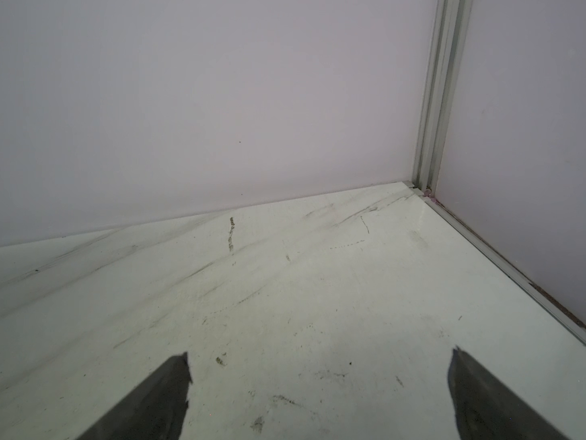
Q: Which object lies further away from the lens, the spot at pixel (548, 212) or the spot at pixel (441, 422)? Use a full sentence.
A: Out of the spot at pixel (548, 212) and the spot at pixel (441, 422), the one further from the camera is the spot at pixel (548, 212).
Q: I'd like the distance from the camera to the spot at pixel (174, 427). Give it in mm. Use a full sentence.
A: Relative to the camera, the spot at pixel (174, 427) sits at a depth of 91 mm.
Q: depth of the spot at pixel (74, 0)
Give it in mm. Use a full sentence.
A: Looking through the camera, the spot at pixel (74, 0) is about 293 mm away.
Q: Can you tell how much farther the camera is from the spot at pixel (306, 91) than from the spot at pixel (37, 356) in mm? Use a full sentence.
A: Measured from the camera, the spot at pixel (306, 91) sits behind the spot at pixel (37, 356) by 127 mm.
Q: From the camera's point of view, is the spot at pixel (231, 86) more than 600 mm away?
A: No
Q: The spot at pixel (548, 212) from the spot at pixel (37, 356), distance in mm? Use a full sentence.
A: Taking depth into account, the spot at pixel (548, 212) and the spot at pixel (37, 356) are 502 mm apart.
